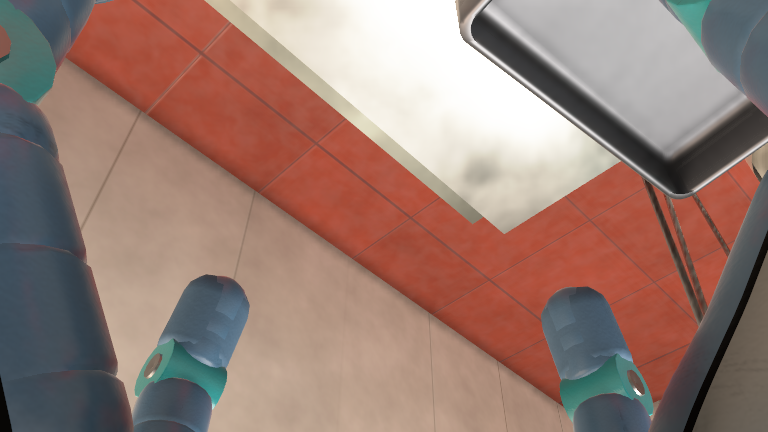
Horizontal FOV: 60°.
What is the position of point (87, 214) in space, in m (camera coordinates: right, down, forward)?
(-0.509, -0.003, 1.150)

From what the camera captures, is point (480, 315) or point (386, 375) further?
point (480, 315)

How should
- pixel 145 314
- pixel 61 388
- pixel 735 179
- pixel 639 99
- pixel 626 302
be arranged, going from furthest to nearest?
pixel 626 302, pixel 735 179, pixel 145 314, pixel 639 99, pixel 61 388

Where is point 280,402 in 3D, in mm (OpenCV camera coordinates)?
(-193, 347, 1248)

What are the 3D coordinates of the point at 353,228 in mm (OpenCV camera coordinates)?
(-73, 30, 1611)

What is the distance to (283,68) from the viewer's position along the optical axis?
132.4 cm

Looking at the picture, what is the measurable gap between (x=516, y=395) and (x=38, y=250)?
1.993 m

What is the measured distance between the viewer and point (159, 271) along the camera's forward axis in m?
1.201

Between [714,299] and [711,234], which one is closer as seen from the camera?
[714,299]

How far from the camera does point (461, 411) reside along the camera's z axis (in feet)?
5.507

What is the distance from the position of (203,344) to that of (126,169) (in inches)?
48.27

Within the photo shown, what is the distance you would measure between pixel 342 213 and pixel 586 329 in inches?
56.93

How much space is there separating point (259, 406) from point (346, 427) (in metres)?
0.218

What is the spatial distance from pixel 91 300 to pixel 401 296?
5.634ft

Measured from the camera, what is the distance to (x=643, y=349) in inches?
75.49

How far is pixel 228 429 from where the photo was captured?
3.704 feet

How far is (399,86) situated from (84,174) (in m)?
0.990

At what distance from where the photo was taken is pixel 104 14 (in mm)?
1251

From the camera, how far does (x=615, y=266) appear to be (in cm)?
169.0

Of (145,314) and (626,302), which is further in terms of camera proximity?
(626,302)

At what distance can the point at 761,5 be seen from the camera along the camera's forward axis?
6.8 cm

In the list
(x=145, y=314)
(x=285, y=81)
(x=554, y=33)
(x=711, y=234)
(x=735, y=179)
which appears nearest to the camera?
(x=554, y=33)

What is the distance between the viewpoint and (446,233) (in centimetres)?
161.9
